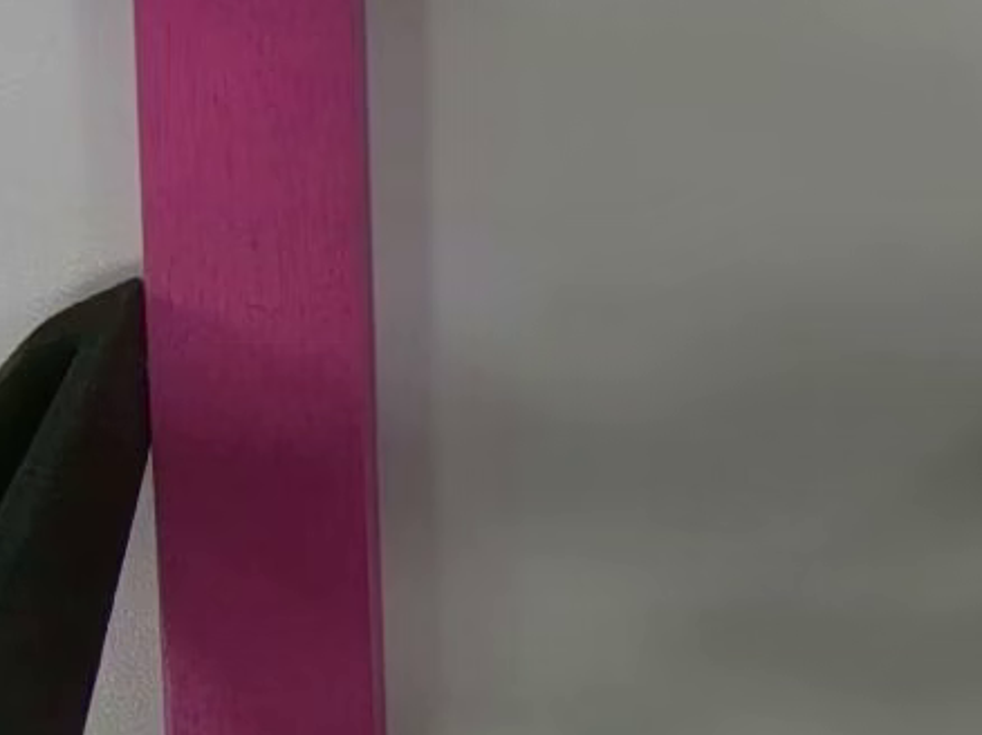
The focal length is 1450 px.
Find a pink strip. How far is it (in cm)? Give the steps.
Location: (263, 57)
Edge pixels: (147, 254), (369, 248)
Size in pixels = √((369 - 147)² + (254 - 248)²) = 222 px
True size ≈ 1.8 cm
Distance from the camera = focal length · true size / size in pixels = 1450 · 1.8 / 222 = 11.8 cm
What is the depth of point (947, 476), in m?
0.13
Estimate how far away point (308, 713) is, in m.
0.12
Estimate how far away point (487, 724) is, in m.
0.13
